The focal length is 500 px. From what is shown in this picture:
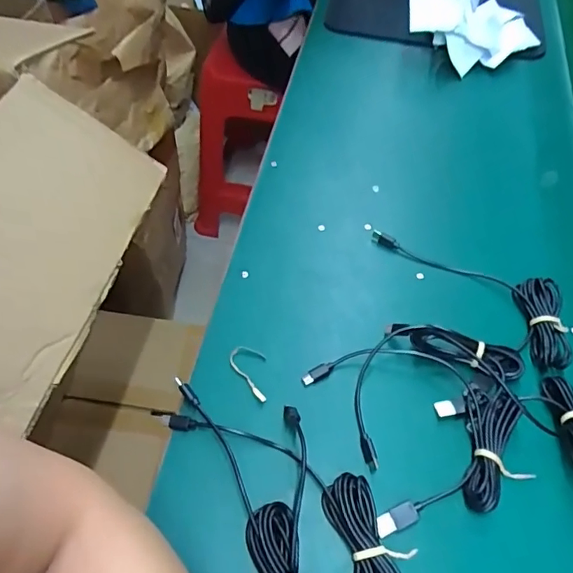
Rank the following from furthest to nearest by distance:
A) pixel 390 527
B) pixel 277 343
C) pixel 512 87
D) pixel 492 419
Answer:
pixel 512 87
pixel 277 343
pixel 492 419
pixel 390 527

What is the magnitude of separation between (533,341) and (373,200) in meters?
0.20

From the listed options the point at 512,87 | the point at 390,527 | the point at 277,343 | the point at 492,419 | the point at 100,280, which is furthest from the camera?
the point at 512,87

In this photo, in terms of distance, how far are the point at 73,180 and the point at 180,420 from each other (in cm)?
30.4

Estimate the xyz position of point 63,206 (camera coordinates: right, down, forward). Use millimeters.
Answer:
(-235, -84, 528)

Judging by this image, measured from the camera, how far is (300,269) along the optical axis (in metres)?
0.47

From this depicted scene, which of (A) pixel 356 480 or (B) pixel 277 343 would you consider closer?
(A) pixel 356 480

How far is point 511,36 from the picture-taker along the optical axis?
2.221 ft

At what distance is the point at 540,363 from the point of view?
1.354ft

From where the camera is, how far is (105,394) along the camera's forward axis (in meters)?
0.91

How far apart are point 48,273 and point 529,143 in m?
0.54

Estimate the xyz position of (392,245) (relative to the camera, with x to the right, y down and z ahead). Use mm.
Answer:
(102, -39, 486)

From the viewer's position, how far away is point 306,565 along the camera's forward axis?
1.044 feet

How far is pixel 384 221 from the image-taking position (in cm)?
51.2

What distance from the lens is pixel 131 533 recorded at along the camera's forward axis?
28.9cm

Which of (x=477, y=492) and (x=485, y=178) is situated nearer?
(x=477, y=492)

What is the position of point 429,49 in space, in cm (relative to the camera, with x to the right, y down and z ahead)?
(19.1, -31.6, 67.6)

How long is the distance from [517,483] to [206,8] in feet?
4.25

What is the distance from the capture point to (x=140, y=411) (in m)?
0.91

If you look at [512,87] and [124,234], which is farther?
[512,87]

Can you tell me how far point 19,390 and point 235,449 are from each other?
225 mm

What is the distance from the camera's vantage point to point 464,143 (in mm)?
555

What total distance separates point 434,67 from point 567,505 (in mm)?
544
